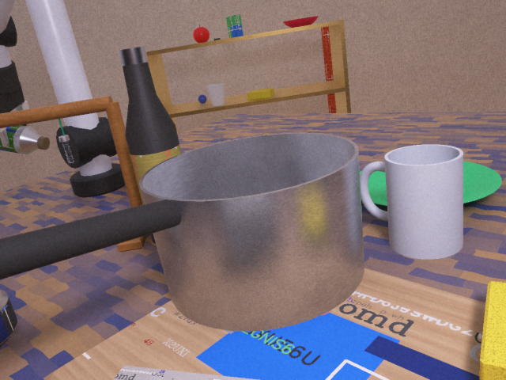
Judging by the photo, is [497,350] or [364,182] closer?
[497,350]

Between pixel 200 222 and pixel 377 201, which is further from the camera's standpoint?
pixel 377 201

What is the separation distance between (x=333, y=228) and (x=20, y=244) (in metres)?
0.216

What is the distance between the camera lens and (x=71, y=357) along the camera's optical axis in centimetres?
35.7

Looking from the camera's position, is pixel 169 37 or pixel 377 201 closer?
pixel 377 201

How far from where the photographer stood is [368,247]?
45.3cm

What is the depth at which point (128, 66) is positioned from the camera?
1.583 feet

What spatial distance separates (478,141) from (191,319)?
59.8 centimetres

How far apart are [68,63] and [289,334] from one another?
2.006ft

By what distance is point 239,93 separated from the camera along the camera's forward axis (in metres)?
2.593

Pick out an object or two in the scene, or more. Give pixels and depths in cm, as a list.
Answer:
- bottle (24, 140): 99.7 cm

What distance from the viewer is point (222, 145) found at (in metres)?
0.492

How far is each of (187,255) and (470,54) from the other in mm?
2639

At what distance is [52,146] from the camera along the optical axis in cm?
272.7

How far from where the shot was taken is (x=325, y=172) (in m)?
0.466

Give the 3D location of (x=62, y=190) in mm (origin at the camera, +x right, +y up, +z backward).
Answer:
(-373, -1, -854)

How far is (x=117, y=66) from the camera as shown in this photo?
2558 mm

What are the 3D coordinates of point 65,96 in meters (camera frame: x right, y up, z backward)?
(-0.320, 0.158, -0.743)
